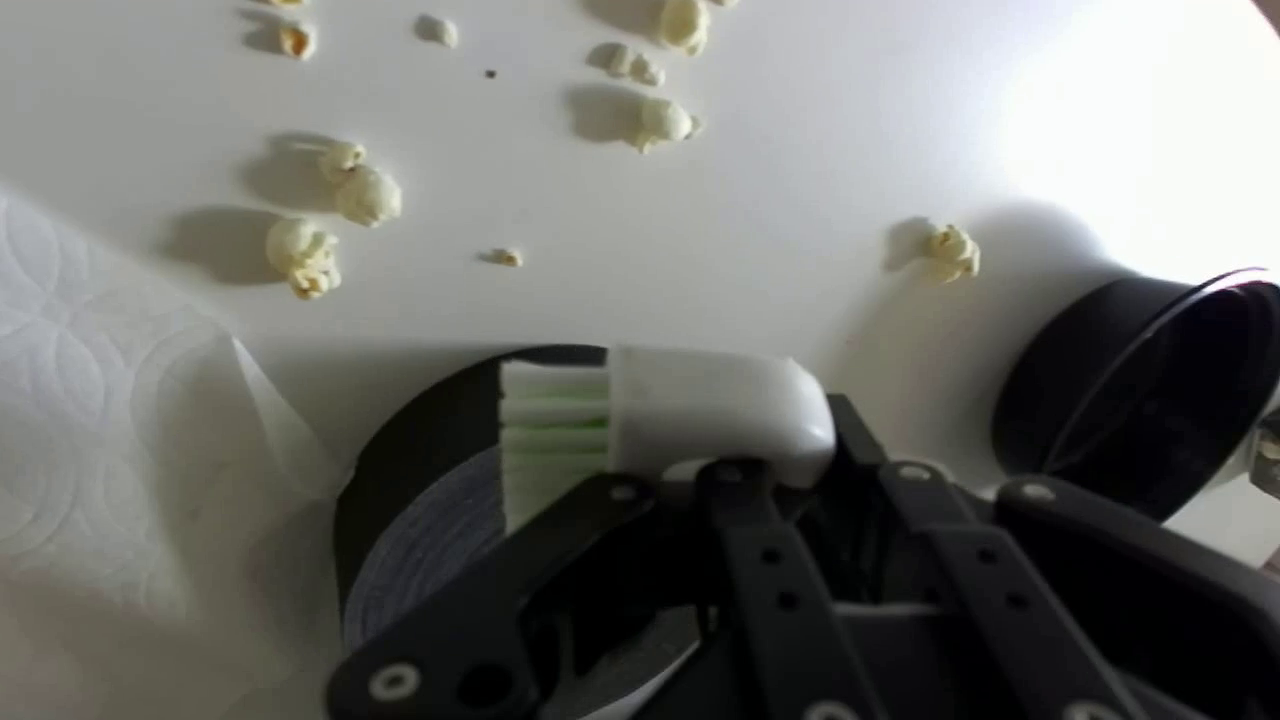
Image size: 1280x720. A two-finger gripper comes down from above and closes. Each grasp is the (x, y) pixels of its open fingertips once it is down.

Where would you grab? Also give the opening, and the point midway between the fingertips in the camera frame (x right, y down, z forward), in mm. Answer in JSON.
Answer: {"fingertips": [[299, 152], [306, 348]], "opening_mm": 60, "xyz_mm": [-99, -31, 212]}

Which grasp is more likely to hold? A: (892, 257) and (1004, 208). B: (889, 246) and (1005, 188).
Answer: A

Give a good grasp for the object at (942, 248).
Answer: [[913, 260], [983, 236]]

